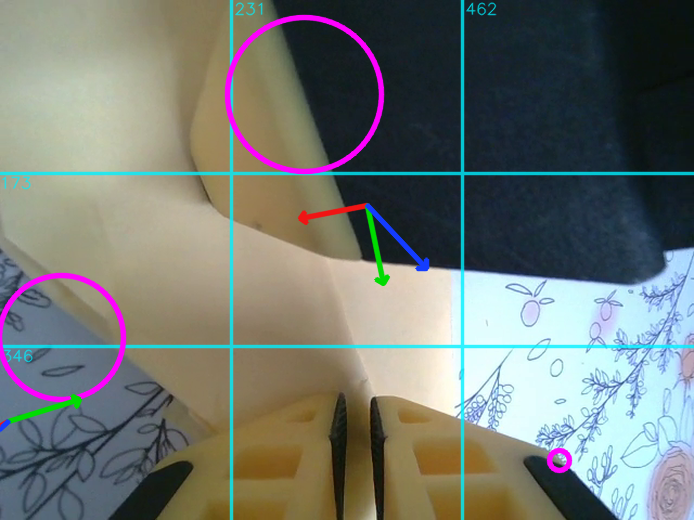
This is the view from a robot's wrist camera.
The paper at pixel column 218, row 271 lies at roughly 8.3 cm from the camera.
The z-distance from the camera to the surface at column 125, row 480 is 7.6 cm.
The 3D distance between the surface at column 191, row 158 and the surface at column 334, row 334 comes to 4.8 cm.
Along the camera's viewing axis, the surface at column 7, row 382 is 6.8 cm out.
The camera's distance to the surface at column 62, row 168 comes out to 7.1 cm.
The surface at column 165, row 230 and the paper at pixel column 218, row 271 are 1.3 cm apart.
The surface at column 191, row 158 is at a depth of 8.1 cm.
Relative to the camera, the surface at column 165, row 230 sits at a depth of 7.9 cm.
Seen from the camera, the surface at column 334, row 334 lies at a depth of 9.6 cm.
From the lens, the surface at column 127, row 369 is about 7.6 cm away.
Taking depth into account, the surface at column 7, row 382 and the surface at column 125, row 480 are 2.6 cm apart.
